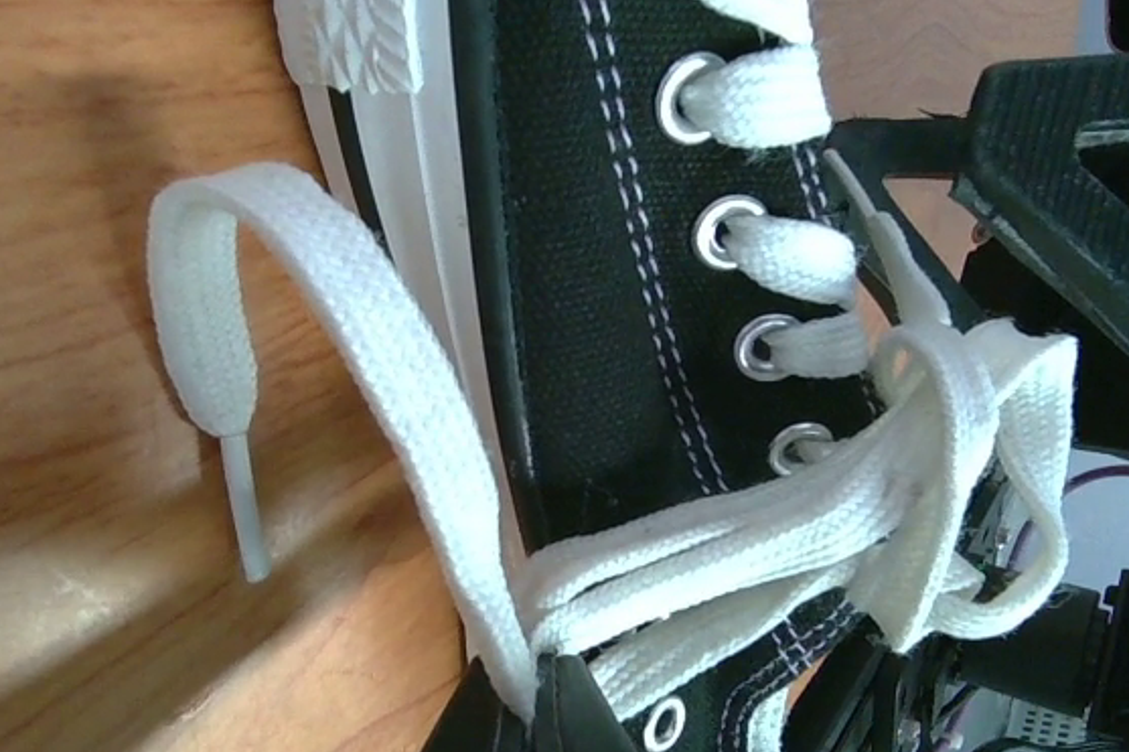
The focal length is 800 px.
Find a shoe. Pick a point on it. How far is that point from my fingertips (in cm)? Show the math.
Where the fingertips would meet: pixel (529, 703), depth ≈ 9.5 cm
Shoe: pixel (667, 402), depth ≈ 10.5 cm
Forward = object depth − fingertip depth = 10.5 − 9.5 = 1.0 cm
Right of the fingertips ≈ 1.8 cm
Down from the fingertips ≈ -3.6 cm
Distance = √(forward² + right² + down²) = √(1.0² + 1.8² + (-3.6)²) = 4.1 cm
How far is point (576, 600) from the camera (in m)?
0.094
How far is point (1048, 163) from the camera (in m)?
0.111
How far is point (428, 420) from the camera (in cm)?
7.3
